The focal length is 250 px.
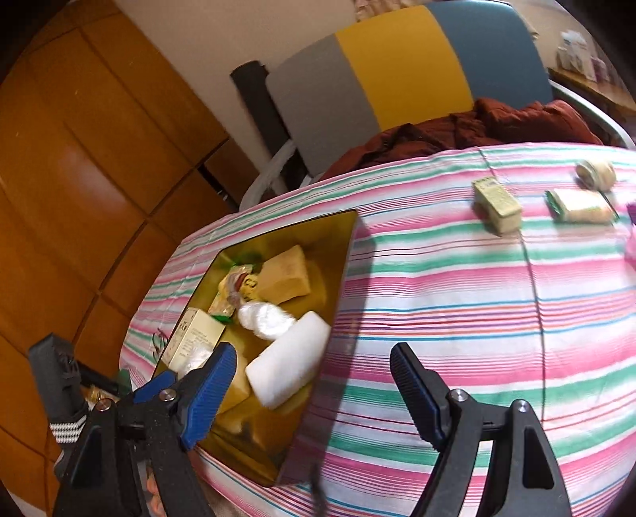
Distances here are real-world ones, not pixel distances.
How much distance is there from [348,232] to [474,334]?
182 mm

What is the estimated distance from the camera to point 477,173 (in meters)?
0.266

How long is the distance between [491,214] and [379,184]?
200 millimetres

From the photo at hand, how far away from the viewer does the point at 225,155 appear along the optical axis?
4.012 ft

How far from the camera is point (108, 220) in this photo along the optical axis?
2.268 feet

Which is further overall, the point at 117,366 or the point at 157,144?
the point at 157,144

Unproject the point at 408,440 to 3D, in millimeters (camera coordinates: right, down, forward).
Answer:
(71, 121, 139)

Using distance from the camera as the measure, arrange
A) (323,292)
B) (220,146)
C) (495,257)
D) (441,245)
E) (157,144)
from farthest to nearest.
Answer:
(220,146) > (157,144) > (323,292) > (441,245) > (495,257)

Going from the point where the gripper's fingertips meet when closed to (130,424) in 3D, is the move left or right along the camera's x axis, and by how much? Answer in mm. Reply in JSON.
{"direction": "left", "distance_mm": 57}

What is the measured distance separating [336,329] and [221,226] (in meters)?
0.585

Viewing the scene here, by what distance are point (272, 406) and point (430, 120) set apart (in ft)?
3.005

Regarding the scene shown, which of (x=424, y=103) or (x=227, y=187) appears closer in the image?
(x=424, y=103)

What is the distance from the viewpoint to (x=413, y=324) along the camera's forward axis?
7.91 inches

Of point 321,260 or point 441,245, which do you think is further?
point 321,260

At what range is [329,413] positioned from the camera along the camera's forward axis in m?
0.169

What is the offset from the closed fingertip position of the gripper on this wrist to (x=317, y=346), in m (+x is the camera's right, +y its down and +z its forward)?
(0.003, 0.027, 0.087)

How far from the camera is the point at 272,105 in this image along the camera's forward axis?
917 millimetres

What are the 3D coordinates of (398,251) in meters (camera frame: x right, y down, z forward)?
(0.096, -0.028, 0.261)

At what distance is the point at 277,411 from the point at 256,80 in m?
1.258

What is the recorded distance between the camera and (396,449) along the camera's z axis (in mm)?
139

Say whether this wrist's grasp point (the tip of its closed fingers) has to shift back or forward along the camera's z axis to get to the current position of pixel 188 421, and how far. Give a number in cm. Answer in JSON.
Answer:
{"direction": "back", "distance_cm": 7.0}

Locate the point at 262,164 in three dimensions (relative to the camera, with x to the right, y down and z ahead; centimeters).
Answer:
(-31.4, -71.5, 141.2)

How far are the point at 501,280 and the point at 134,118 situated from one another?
1390 millimetres

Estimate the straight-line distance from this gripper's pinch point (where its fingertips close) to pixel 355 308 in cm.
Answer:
9.6

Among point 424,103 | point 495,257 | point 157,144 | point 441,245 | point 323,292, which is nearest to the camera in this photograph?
point 495,257

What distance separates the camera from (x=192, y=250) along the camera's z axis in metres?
0.684

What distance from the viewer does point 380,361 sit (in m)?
0.196
